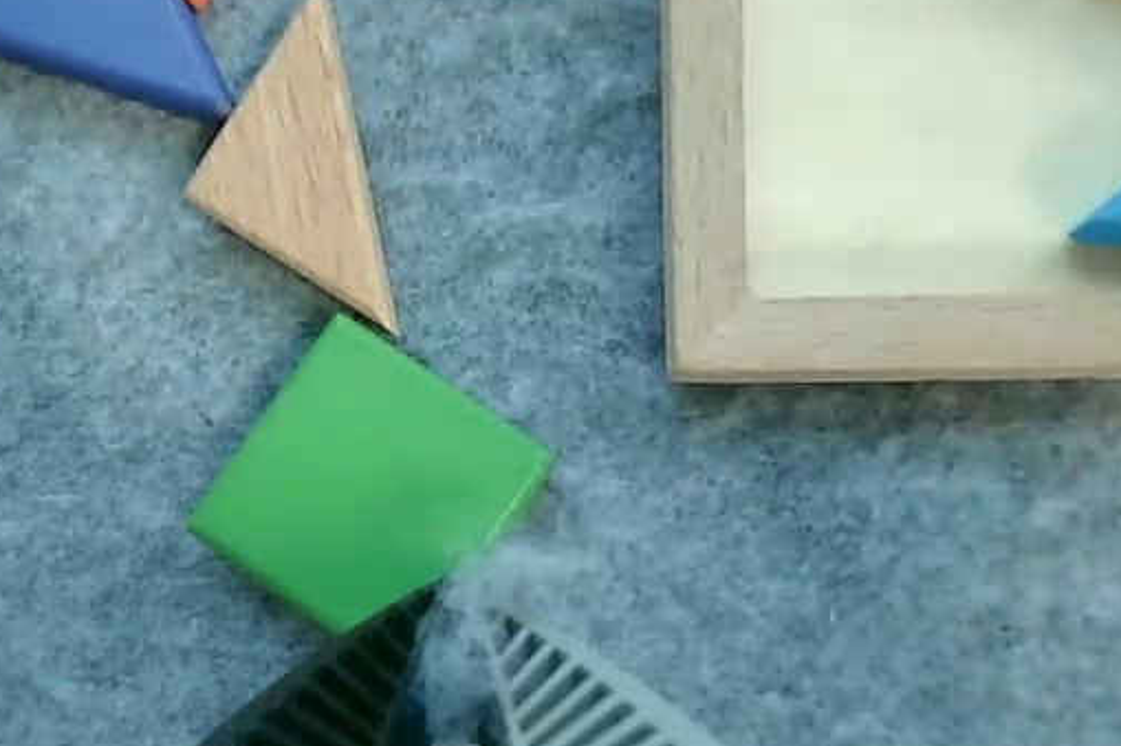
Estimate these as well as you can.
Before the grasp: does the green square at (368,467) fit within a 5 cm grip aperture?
Yes
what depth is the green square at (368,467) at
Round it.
13 cm
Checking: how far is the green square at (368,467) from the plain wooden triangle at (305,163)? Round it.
4 cm
